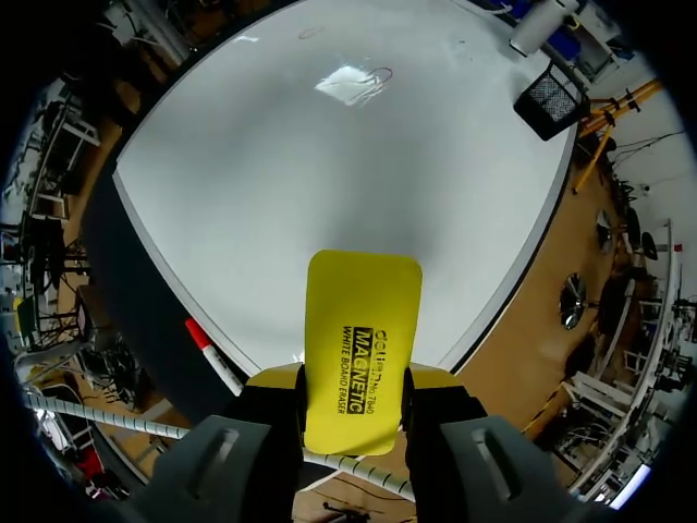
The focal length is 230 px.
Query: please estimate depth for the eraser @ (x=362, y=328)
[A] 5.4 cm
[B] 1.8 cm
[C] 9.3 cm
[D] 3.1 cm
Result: C
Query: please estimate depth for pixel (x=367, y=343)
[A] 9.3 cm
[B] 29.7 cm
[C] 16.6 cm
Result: A
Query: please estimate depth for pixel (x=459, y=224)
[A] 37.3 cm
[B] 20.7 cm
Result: B
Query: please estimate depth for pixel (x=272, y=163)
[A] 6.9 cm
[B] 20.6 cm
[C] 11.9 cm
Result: B
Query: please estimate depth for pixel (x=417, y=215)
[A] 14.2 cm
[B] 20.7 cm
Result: B
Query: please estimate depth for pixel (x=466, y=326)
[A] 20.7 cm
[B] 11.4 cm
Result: A
